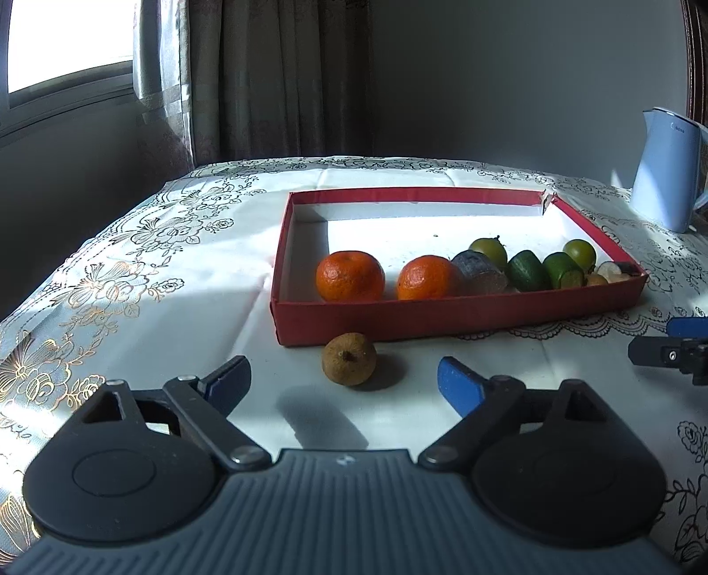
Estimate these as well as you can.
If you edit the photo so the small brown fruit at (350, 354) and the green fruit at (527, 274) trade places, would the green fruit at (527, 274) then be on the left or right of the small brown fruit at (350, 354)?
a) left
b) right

a

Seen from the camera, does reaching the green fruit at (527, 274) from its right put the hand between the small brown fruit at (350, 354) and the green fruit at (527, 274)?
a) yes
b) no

b

